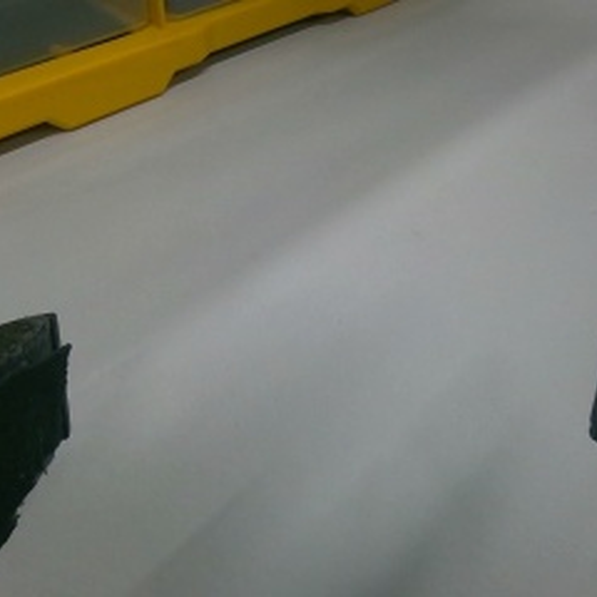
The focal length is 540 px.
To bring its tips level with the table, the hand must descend 4 cm.
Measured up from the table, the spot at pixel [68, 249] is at 0 cm.
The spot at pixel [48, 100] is 2 cm above the table.
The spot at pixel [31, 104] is 2 cm above the table.
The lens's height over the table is 13 cm.
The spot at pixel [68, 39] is 3 cm above the table.
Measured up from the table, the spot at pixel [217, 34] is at 2 cm.
